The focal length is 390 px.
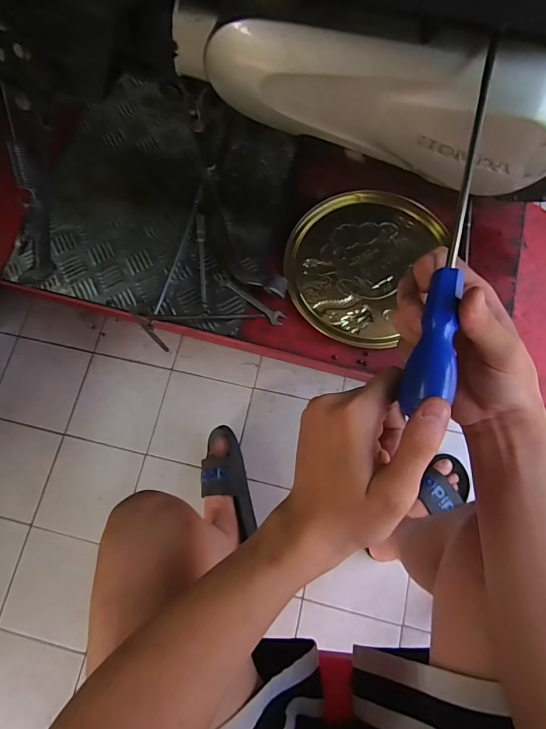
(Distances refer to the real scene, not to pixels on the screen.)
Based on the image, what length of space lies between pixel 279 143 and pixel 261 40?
37.2cm

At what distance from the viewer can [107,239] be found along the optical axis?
0.64m

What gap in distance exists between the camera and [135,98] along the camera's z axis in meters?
0.73

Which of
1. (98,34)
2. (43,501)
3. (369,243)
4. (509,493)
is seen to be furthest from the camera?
(43,501)

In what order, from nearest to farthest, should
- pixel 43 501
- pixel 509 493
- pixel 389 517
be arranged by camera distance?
pixel 389 517, pixel 509 493, pixel 43 501

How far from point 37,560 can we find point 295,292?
2.583 ft

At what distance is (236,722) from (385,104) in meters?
0.53

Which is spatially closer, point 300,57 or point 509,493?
point 509,493

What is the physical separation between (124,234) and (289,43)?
0.42 m

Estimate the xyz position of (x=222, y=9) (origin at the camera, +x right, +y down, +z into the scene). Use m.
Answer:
(-0.042, -0.291, 0.320)

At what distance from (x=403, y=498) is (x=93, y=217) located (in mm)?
669

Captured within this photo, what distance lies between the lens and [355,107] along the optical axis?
34.9 centimetres

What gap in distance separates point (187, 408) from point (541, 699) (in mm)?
751

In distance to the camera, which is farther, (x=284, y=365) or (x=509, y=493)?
(x=284, y=365)

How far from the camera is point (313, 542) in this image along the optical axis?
0.786ft

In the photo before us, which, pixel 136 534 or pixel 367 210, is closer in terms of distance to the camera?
pixel 136 534

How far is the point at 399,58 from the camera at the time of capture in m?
0.31

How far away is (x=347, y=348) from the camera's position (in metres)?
0.57

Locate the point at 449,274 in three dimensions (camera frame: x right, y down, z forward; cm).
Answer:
(10.8, -5.6, 24.0)

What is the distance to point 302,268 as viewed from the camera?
611mm

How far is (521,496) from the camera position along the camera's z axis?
0.886 ft

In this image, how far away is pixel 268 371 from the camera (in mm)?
911

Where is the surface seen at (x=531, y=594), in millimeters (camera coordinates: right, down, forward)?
(173, 154, 261)
